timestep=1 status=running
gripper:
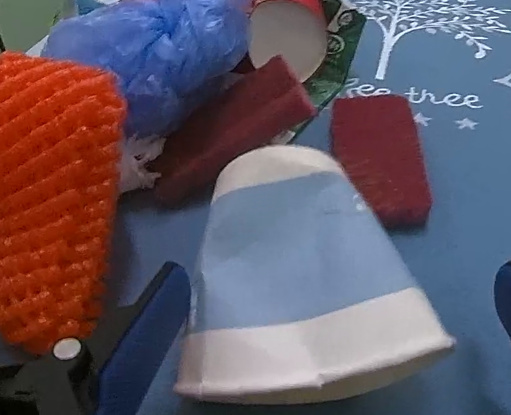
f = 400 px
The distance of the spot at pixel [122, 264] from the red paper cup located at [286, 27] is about 14.5cm.
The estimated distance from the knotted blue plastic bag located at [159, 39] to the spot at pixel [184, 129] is 4.9cm.
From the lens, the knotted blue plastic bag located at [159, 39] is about 15.9cm away.
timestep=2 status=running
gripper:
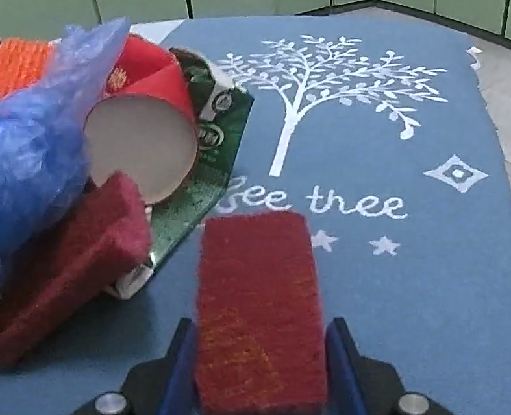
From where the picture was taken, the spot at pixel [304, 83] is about 28.0cm away.
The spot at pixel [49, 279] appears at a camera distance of 12.6cm.
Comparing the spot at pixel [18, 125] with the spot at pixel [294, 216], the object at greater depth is the spot at pixel [294, 216].
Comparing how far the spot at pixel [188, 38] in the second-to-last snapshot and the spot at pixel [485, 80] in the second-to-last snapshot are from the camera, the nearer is the spot at pixel [188, 38] in the second-to-last snapshot.
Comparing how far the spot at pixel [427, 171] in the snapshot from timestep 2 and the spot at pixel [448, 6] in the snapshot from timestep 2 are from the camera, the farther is the spot at pixel [448, 6] in the snapshot from timestep 2.
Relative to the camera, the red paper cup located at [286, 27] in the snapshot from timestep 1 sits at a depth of 19.6cm.
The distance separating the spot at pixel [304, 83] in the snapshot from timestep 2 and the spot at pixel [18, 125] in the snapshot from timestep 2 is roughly 21.1cm.
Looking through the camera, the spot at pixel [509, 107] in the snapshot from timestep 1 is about 19.3cm away.
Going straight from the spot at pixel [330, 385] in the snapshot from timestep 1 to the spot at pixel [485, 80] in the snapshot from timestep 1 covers 21.8cm.
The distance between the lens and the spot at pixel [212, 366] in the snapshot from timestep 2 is 11.3cm.
